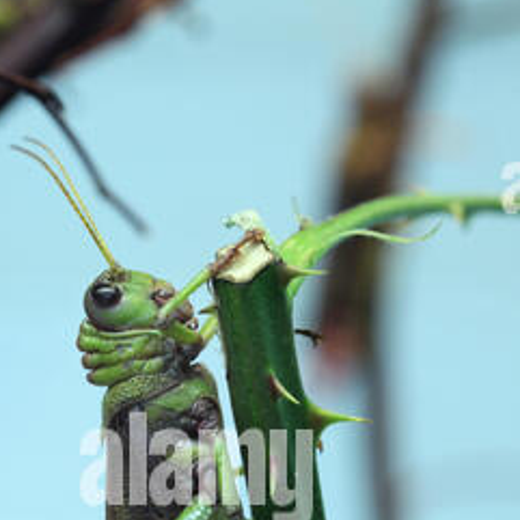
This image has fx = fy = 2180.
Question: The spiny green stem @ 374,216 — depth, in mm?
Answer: 336 millimetres

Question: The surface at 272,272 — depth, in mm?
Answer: 321 millimetres

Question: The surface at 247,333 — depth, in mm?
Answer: 320 millimetres

